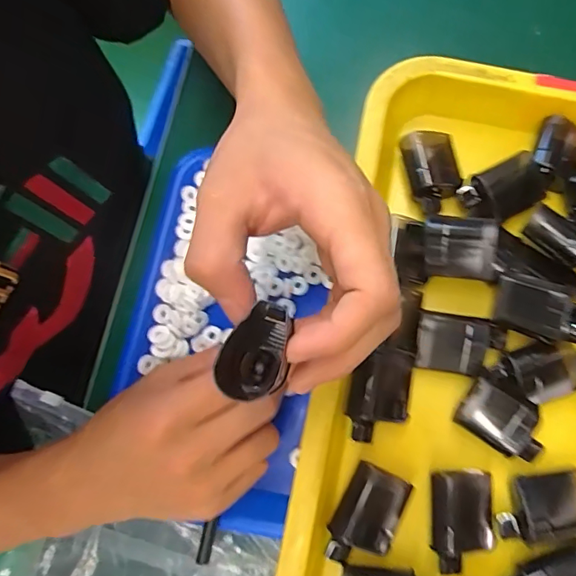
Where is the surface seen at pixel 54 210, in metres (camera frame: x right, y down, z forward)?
(-0.134, -0.046, 0.312)

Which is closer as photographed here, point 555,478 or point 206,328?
point 555,478

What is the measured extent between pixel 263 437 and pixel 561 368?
188mm

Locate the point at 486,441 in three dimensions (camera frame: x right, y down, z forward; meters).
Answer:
(0.122, 0.093, 0.253)

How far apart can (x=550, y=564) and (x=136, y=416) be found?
243 millimetres

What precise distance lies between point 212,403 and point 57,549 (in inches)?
7.02

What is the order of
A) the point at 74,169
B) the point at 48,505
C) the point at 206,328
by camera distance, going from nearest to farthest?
the point at 48,505, the point at 74,169, the point at 206,328

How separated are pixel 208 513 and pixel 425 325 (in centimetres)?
16.3

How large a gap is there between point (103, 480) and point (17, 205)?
0.162 m

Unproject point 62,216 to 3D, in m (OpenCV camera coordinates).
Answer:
(-0.132, -0.044, 0.317)

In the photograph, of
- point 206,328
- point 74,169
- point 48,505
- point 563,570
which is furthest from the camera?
point 206,328

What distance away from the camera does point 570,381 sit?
10.09 inches

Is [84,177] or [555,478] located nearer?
[555,478]

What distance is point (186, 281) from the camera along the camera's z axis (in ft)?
1.093

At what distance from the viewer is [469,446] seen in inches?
10.11

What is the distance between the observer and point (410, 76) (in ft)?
0.960

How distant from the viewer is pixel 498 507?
244 millimetres

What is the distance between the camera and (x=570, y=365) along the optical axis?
0.842 feet

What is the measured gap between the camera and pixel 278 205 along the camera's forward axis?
0.182 meters

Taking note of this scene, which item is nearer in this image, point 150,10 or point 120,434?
point 120,434

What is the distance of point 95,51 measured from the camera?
0.972 ft

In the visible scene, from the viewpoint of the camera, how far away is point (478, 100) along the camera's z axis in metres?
0.296

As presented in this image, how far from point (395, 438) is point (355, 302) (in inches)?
5.63
